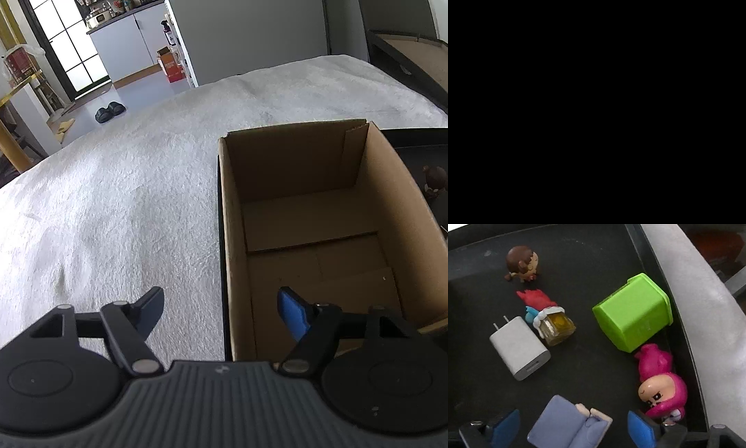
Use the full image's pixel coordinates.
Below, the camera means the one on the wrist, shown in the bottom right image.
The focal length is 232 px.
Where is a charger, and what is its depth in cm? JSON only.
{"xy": [520, 347], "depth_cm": 19.5}
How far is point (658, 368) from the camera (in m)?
0.17
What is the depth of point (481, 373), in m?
0.21
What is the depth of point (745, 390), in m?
0.17
